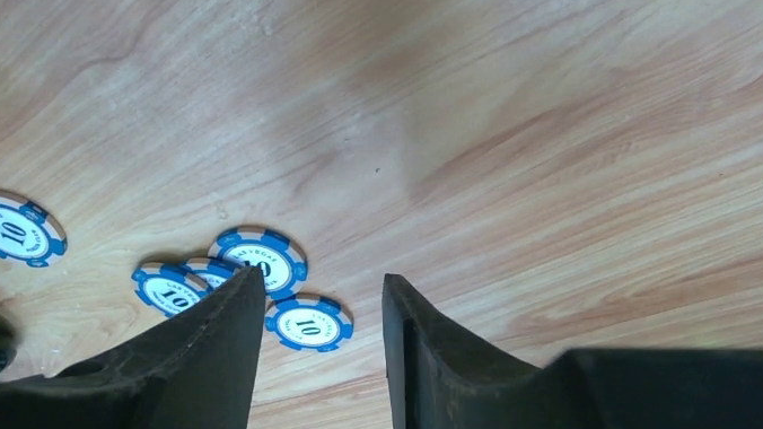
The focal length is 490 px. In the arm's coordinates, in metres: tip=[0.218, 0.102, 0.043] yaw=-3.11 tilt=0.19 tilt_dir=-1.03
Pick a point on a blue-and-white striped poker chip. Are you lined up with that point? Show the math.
Blue-and-white striped poker chip: at (310, 321)
Spot straight below the gripper: (332, 212)
Offset right in the image ≈ -0.011 m
Offset up in the image ≈ -0.062 m
Image right, in the arm's axes = (cos(yaw), sin(yaw)) = (cos(-3.11), sin(-3.11)) = (-1.000, -0.032)
Image up, in the arm's axes = (-sin(yaw), cos(yaw)) = (0.032, -1.000)
Move = offset right × image right + offset up × image up = -0.011 × (-1.000, -0.032) + (-0.062) × (0.032, -1.000) = (0.009, 0.062) m
New position = tip + move = (0.218, 0.102) + (0.009, 0.062) = (0.227, 0.164) m
Distance to move = √(0.009² + 0.062²) = 0.063 m
Lined up (within 0.02 m)? 0.063 ≥ 0.02, so no
